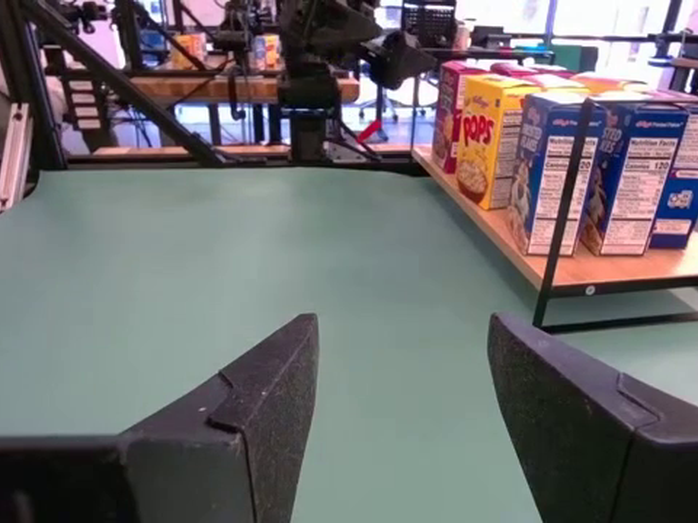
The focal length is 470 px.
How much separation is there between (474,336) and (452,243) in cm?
17.0

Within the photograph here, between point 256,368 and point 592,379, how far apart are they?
53mm

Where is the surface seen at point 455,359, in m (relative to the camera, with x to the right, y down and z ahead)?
(0.078, 0.071, 0.346)

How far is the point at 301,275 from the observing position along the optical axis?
1.496 ft

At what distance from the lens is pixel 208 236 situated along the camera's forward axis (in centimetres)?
53.9

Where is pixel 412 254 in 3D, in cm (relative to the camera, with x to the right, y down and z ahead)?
(6.6, -0.7, 49.5)

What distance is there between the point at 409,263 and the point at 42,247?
38.3 cm

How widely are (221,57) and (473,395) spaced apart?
148.6cm

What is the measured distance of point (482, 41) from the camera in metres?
3.44

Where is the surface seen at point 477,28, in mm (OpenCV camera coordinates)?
(939, -1699, 3425)

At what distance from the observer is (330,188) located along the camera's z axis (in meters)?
0.68

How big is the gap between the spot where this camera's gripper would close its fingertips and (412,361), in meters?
0.24

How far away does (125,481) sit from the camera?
3.7 centimetres

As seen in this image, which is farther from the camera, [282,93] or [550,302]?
[282,93]

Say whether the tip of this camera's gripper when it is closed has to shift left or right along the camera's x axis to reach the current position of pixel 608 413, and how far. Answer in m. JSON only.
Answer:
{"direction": "right", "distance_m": 0.019}

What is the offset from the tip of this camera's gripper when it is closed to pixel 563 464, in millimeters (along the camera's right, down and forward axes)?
(19, 14, -34)

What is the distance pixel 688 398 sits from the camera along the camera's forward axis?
0.31 metres

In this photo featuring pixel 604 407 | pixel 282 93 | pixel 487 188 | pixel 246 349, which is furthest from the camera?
pixel 282 93

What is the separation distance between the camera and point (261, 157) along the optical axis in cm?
74.6

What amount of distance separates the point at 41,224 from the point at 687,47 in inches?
171.44

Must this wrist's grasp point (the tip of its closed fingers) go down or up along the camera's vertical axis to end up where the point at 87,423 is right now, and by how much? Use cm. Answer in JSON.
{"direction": "down", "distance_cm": 7.9}

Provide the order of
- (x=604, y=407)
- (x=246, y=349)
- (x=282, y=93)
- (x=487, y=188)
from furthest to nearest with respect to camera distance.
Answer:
(x=282, y=93)
(x=487, y=188)
(x=246, y=349)
(x=604, y=407)

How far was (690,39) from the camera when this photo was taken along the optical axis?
11.151ft

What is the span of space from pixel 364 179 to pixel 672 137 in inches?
17.30

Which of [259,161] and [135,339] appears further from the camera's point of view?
[259,161]

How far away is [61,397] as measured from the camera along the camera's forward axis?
0.31 m

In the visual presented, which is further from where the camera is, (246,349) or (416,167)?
(416,167)
